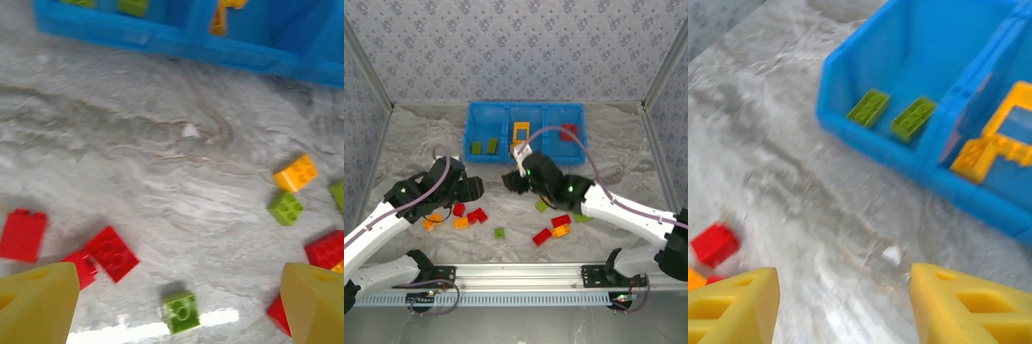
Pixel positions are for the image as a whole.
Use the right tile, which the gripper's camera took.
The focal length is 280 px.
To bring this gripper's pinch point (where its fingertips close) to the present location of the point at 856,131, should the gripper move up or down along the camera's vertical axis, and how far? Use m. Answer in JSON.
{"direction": "up", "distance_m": 0.083}

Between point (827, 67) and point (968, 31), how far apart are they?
8.33 inches

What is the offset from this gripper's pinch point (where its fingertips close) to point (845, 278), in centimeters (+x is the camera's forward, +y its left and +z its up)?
(21.1, 1.1, -8.1)

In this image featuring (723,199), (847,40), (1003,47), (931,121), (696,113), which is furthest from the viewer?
(696,113)

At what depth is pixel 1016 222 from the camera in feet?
0.881

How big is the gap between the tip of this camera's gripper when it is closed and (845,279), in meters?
0.226

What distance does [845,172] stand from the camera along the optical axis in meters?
0.371

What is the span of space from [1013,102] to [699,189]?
44.6 centimetres

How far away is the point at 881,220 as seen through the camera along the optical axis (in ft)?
1.096

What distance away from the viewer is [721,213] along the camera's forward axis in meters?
0.356

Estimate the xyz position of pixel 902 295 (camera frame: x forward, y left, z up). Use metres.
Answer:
(0.291, -0.044, -0.128)

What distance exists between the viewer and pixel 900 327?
27.7 centimetres

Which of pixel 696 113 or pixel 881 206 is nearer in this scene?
pixel 881 206

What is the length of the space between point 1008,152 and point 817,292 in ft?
0.897

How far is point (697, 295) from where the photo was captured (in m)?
0.068

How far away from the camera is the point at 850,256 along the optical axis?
0.316 meters

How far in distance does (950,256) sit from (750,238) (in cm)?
23.4

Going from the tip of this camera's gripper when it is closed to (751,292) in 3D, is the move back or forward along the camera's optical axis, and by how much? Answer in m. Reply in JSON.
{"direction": "back", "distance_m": 0.023}

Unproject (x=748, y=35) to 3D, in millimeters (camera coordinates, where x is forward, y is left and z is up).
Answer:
(553, 227, 277)

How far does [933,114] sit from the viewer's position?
0.886 feet

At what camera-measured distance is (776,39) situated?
1.758 feet

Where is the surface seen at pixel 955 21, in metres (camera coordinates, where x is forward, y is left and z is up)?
(0.391, -0.130, 0.206)

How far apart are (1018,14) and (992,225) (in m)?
0.235

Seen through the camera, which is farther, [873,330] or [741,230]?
[741,230]

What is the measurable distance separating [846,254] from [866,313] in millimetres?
65

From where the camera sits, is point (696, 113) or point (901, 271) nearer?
point (901, 271)

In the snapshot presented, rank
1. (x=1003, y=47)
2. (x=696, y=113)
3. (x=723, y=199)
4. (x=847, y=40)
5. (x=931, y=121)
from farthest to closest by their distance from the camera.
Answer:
(x=696, y=113) > (x=723, y=199) > (x=847, y=40) > (x=1003, y=47) > (x=931, y=121)
